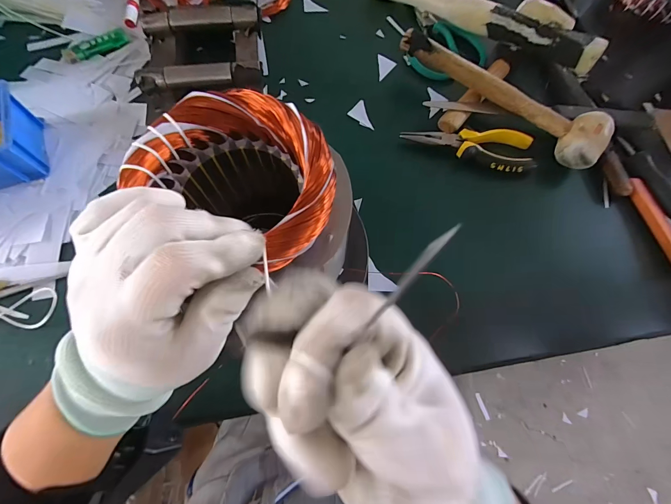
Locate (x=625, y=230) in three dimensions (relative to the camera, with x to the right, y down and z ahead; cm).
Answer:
(32.2, -2.4, 34.2)

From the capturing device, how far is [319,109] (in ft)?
1.306

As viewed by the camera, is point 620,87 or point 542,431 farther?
point 542,431

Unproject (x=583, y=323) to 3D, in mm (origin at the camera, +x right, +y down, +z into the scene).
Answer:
(255, 74, 318)

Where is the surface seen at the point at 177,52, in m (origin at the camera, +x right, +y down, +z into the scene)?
(-0.201, -0.254, 0.393)

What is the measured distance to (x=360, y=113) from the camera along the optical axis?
0.391 metres

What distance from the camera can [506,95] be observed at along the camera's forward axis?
363 mm

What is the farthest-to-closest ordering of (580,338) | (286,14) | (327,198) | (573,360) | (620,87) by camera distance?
1. (573,360)
2. (620,87)
3. (286,14)
4. (580,338)
5. (327,198)

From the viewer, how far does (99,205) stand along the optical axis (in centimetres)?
16.0

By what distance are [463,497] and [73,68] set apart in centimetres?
59.6

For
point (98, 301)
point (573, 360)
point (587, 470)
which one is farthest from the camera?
point (573, 360)

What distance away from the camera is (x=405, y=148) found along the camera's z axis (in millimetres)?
369

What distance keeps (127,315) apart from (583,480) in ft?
4.482

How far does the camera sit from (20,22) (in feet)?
1.416

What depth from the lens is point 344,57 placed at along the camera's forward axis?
0.433 metres

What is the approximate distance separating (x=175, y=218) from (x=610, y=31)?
777mm

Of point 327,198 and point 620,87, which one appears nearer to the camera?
point 327,198

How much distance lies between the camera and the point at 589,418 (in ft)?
3.419

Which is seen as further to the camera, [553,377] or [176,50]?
[553,377]

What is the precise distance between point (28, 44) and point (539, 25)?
0.678 metres

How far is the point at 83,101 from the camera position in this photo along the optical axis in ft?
1.268

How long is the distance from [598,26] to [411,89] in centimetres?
43.4

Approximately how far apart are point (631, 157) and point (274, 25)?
0.511 meters
